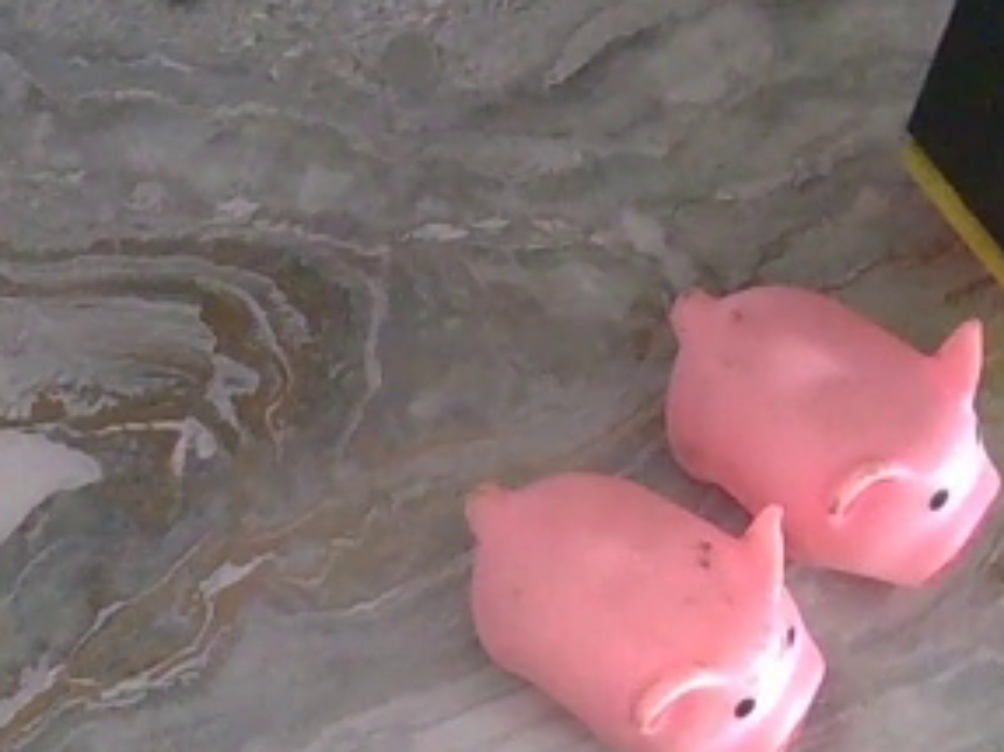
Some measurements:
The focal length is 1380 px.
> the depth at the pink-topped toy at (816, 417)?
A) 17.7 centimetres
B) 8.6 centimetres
A
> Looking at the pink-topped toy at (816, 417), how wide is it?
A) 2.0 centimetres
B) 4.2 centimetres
B
